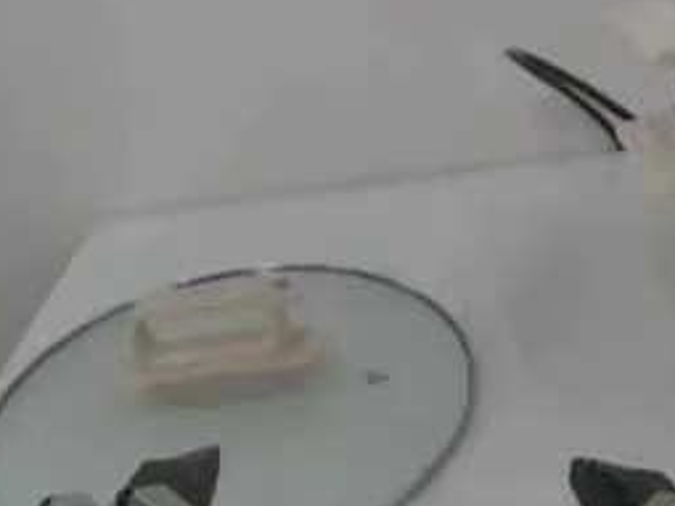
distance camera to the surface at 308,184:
0.729 m
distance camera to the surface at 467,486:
0.408 m
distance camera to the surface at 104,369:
0.534 m
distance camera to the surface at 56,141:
0.716 m
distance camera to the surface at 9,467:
0.469 m
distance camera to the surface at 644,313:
0.508 m
